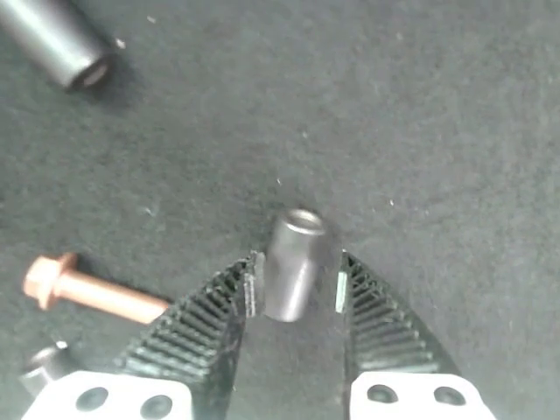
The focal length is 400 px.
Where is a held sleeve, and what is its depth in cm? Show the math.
Pixel: (292, 262)
Opposite edges: (276, 319), (310, 211)
Apparent span = √((310 - 276)² + (319 - 211)²) = 113 px
Real span ≈ 3.8 cm
Distance from the camera = focal length · real span / apparent span = 400 · 3.8 / 113 = 13.5 cm
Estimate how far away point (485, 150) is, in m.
0.13
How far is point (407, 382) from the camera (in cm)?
7.7
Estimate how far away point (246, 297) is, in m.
0.12
